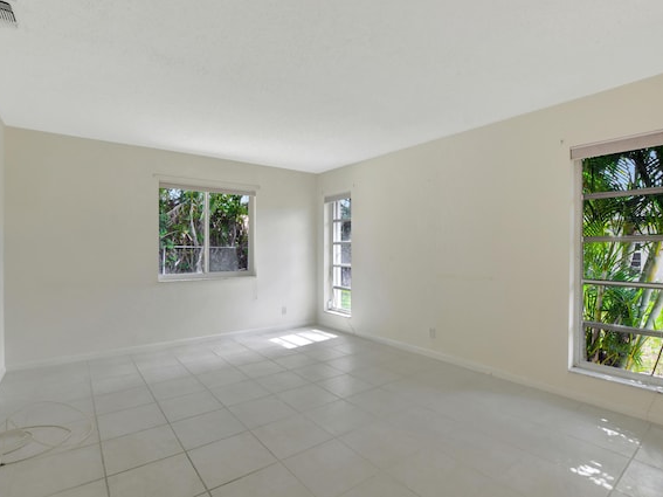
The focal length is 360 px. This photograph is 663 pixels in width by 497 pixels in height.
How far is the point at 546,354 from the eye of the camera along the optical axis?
130 inches

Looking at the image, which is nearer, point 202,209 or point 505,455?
point 505,455

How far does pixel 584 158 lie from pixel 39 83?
4.54 m

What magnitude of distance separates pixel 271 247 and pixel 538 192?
368 centimetres

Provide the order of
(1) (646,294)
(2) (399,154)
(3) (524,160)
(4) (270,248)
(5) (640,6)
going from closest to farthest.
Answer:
1. (5) (640,6)
2. (1) (646,294)
3. (3) (524,160)
4. (2) (399,154)
5. (4) (270,248)

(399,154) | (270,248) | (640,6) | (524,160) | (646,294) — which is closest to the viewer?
(640,6)

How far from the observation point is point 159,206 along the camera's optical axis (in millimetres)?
4677

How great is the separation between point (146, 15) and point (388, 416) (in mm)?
3082

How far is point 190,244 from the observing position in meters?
4.98

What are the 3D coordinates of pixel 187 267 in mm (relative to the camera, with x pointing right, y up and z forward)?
(-2011, -260, 4965)

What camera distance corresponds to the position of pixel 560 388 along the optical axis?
3.20m

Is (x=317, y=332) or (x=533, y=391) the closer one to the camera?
(x=533, y=391)

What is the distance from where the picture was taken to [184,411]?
2844 millimetres

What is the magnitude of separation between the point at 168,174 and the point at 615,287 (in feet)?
16.2

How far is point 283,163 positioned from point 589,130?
3733mm

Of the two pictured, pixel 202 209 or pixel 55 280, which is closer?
pixel 55 280

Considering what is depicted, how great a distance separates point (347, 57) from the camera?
2434mm

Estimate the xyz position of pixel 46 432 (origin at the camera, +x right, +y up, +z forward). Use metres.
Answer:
(-2.02, -1.30, 2.49)

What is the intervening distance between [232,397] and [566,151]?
11.9 feet

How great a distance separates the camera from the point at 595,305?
10.4 feet

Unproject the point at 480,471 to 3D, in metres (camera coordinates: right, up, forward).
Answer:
(0.86, -1.30, 2.10)

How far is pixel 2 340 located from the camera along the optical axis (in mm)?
3591

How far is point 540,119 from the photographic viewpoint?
3.34 metres
